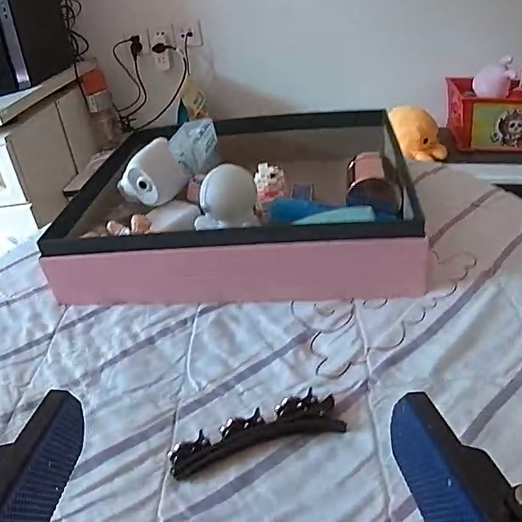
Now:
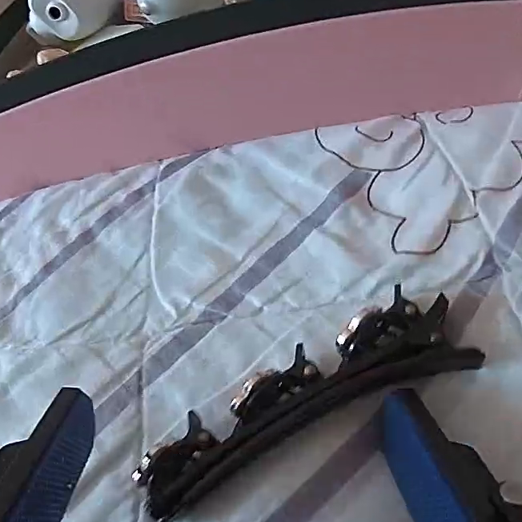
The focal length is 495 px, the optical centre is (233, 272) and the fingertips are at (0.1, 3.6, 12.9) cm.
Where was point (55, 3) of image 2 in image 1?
[144, 178]
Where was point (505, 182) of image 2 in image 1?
[388, 345]
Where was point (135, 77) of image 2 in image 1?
[192, 254]
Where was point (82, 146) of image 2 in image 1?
[151, 285]
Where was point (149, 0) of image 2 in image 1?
[207, 203]
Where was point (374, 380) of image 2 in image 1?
[292, 428]
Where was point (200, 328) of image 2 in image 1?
[209, 398]
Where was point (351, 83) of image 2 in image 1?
[319, 277]
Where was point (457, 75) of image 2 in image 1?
[381, 280]
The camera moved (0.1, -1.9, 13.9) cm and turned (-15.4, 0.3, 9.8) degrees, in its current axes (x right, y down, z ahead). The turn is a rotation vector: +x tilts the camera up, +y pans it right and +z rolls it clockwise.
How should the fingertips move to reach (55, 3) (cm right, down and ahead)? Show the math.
In image 1: (144, 178)
Lens distortion: too large to triangulate
Depth ≈ 23.7 cm
Right of the camera ≈ -10.1 cm
Down from the camera ≈ -15.3 cm
Offset = (right, down, depth) − fingertips = (-10.1, -15.3, 23.7) − (0.1, 3.6, 12.9) = (-10.2, -18.9, 10.8) cm
Between the fingers? no
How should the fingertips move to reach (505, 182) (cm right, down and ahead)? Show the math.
In image 1: (388, 345)
Lens distortion: too large to triangulate
Depth ≈ 14.2 cm
Right of the camera ≈ 8.9 cm
Down from the camera ≈ -3.0 cm
Offset = (right, down, depth) − fingertips = (8.9, -3.0, 14.2) − (0.1, 3.6, 12.9) = (8.8, -6.6, 1.3) cm
Between the fingers? no
